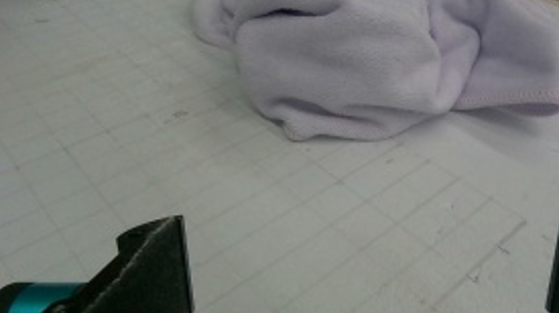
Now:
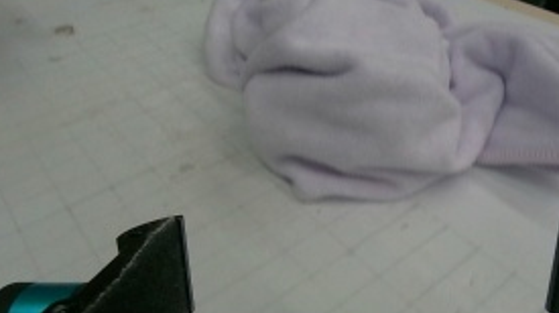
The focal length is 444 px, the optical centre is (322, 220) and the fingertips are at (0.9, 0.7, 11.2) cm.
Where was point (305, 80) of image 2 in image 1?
[296, 19]
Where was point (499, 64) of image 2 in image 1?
[474, 17]
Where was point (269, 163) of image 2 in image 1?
[260, 108]
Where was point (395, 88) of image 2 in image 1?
[380, 25]
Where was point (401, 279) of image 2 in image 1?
[388, 202]
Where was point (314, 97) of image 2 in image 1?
[304, 35]
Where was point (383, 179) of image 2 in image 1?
[369, 119]
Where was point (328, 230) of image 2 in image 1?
[318, 164]
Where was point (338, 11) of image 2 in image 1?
out of view
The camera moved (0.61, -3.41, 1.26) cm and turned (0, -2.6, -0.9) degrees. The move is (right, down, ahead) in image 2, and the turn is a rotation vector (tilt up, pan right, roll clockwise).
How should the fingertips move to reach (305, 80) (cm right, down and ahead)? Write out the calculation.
Match in image 1: (296, 19)
Lens distortion: small
Corrected for the turn = (296, 19) rotated by (0, 2.6, 0.9) degrees = (319, 19)
Disparity in y = 19 - 80 = -61 px
Pixels from centre = 19 - 220 = -201 px
Depth = (focal length · move down - pixels from centre · move ahead) / disparity = (444 · (-3.41) - (-201) · 1.26) / (-61) = (-1514.04 - (-253.26)) / (-61) = -1260.78 / (-61) = 20.7 cm
Right of the camera = (x - centre x) · depth / focal length = (305 - 322) · 20.7 / 444 = -0.8 cm
Down from the camera = (y - centre y) · depth / focal length = (80 - 220) · 20.7 / 444 = -6.5 cm
From the fingertips = (right, down, depth) - fingertips = (-0.8, -6.5, 20.7) - (0.9, 0.7, 11.2) = (-1.7, -7.2, 9.5) cm
Is that point where the fingertips would close? no
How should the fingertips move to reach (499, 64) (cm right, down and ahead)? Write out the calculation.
Match in image 1: (474, 17)
Lens distortion: small
Corrected for the turn = (474, 17) rotated by (0, 2.6, 0.9) degrees = (500, 16)
Disparity in y = 16 - 64 = -48 px
Pixels from centre = 16 - 220 = -204 px
Depth = (focal length · move down - pixels from centre · move ahead) / disparity = (444 · (-3.41) - (-204) · 1.26) / (-48) = (-1514.04 - (-257.04)) / (-48) = -1257 / (-48) = 26.2 cm
Right of the camera ≈ 10.5 cm
Down from the camera ≈ -9.4 cm
From the fingertips = (right, down, depth) - fingertips = (10.5, -9.4, 26.2) - (0.9, 0.7, 11.2) = (9.6, -10.1, 15.0) cm
Is that point where the fingertips would close? no
